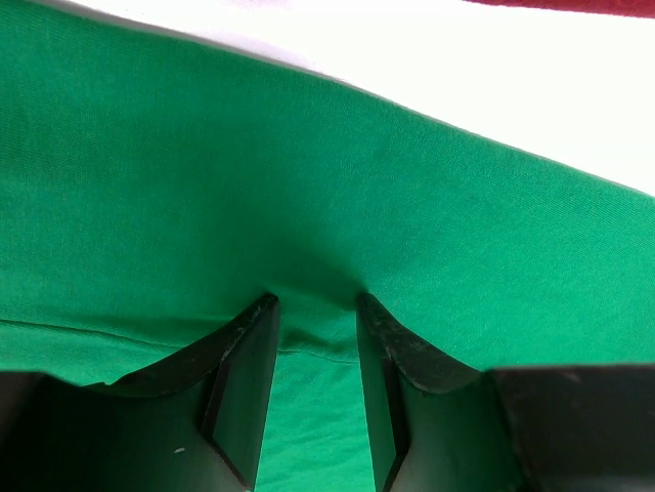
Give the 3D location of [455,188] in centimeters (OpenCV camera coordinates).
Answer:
(4.1, -2.1, 13.1)

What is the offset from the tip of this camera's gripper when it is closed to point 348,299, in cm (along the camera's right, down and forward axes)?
(1.3, 0.2, 0.4)

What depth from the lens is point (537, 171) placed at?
132 mm

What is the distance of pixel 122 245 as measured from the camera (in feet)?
0.426

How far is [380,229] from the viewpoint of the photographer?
0.136 m

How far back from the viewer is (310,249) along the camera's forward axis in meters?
0.137

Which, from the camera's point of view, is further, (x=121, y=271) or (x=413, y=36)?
(x=121, y=271)

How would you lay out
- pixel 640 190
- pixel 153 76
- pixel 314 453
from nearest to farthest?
1. pixel 153 76
2. pixel 640 190
3. pixel 314 453

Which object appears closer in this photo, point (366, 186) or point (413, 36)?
point (413, 36)

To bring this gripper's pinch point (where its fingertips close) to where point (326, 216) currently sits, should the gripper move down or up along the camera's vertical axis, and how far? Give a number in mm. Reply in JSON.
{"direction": "up", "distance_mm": 28}

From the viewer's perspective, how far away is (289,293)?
0.148 metres

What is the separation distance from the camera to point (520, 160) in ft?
0.422

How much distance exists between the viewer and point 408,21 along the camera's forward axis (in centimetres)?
10.1

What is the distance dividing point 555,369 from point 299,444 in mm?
202

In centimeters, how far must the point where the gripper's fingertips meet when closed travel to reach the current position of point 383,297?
2.7

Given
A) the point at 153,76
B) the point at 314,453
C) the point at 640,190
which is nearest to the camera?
the point at 153,76

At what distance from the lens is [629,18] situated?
0.110 meters

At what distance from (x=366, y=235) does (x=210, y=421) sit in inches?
3.25

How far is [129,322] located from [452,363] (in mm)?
123

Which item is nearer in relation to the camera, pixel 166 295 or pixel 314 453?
pixel 166 295

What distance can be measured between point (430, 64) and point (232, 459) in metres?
0.109

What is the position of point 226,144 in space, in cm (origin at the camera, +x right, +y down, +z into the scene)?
(-2.9, -3.0, 11.3)

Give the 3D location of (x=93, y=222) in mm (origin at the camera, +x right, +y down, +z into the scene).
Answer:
(-74, -9, 124)

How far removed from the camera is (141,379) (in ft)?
0.223

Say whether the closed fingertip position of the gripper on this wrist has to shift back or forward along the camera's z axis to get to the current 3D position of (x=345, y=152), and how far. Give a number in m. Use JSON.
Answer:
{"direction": "back", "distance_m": 0.031}

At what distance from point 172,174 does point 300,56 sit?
4.9cm
